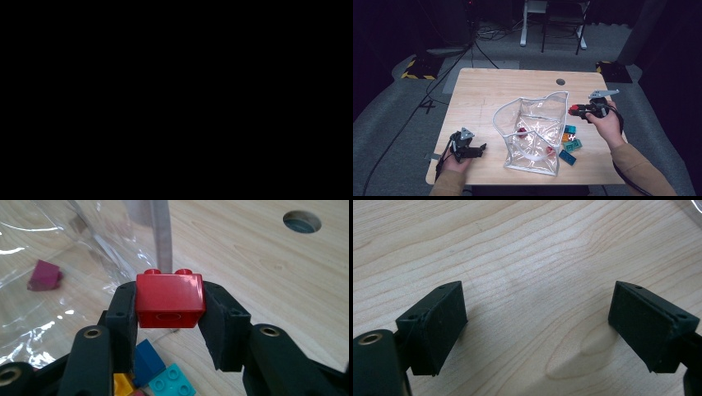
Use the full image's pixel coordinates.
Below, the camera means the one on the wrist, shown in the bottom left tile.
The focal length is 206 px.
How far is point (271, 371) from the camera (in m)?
0.05
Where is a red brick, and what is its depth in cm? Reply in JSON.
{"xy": [169, 300], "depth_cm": 9.5}
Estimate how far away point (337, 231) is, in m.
0.28
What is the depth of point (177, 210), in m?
0.34
